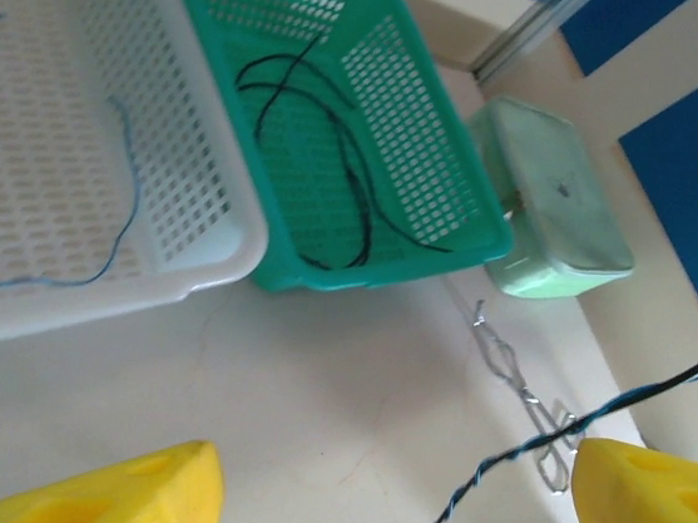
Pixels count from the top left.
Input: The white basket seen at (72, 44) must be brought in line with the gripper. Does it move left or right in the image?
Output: Right.
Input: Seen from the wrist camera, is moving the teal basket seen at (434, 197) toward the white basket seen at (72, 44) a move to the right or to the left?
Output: Left.
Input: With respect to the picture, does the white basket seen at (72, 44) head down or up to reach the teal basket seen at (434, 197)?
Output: Down.
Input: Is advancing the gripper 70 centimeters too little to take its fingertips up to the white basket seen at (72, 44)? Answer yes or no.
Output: No.
